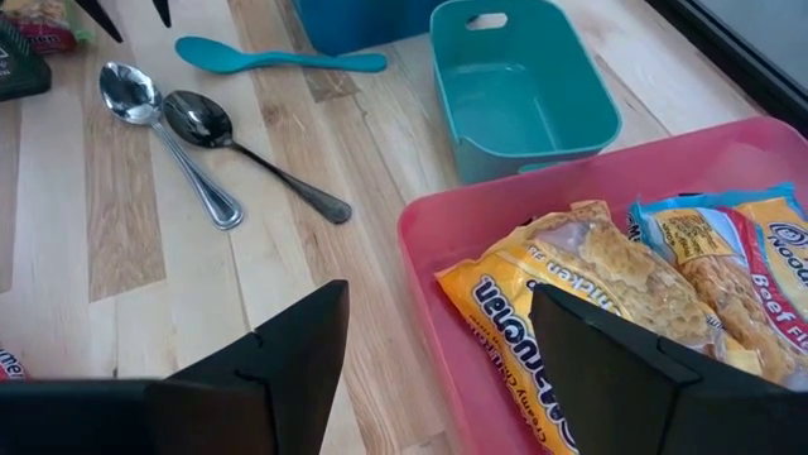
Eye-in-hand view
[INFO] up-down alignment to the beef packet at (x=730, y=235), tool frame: down by 2.8 centimetres
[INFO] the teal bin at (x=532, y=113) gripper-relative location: right by 9.4 centimetres, then up by 2.7 centimetres, then forward by 25.4 centimetres
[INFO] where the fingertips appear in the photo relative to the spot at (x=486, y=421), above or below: above
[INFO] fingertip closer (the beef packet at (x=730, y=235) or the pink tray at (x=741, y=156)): the beef packet
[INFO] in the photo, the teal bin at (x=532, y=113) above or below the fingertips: above
